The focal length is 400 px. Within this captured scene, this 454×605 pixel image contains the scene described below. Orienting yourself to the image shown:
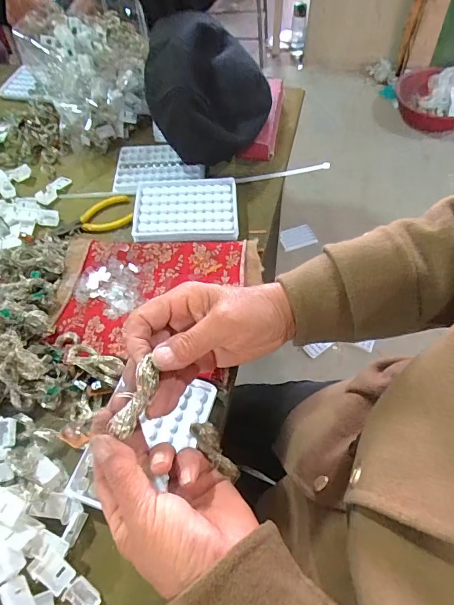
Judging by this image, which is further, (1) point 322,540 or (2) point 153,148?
(2) point 153,148

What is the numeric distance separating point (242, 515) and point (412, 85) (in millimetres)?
1823

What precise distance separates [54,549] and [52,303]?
24.4 cm

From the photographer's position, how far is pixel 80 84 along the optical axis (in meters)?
0.543

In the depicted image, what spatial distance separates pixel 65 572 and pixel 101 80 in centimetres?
57.7

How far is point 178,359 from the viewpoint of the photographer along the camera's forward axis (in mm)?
276

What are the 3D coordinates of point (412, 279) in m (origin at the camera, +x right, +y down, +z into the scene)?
(0.140, -0.017, 0.301)

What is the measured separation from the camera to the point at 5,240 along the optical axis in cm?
50.3

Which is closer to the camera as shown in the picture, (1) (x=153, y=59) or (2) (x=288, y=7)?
(1) (x=153, y=59)

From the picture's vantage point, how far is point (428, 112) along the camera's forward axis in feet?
5.259

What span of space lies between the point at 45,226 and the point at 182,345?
1.155ft

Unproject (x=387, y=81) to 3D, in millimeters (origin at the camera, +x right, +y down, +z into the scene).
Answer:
(728, -1005, 1809)

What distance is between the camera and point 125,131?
606 millimetres

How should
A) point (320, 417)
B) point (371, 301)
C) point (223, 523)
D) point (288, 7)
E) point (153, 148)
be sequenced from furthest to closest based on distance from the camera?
1. point (288, 7)
2. point (153, 148)
3. point (320, 417)
4. point (371, 301)
5. point (223, 523)

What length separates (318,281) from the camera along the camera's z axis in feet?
1.004

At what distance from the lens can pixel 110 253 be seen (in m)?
0.478

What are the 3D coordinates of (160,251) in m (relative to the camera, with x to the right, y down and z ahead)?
(-0.079, -0.060, 0.475)

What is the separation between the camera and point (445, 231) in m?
0.307

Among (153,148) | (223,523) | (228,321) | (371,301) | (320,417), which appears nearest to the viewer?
(223,523)

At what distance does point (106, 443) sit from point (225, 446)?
0.371 m

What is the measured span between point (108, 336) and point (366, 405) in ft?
0.898

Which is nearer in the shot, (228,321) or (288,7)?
(228,321)

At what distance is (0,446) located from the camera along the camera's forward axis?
1.192 feet
